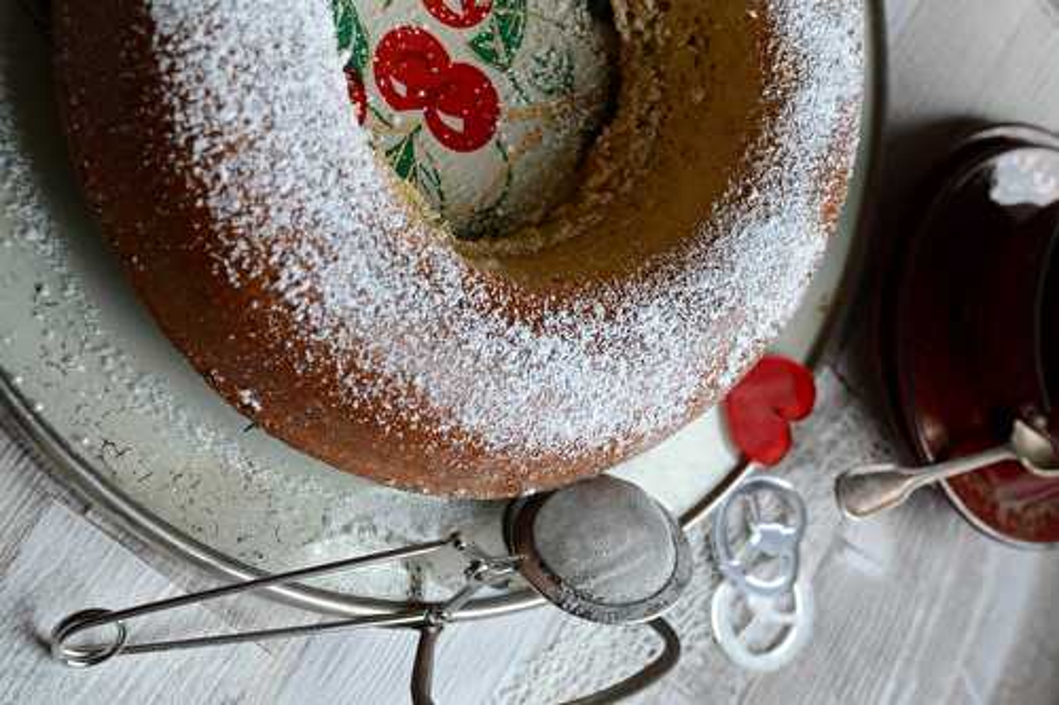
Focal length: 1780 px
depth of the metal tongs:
44.9 cm
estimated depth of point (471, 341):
40.1 cm
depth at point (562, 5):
46.9 cm
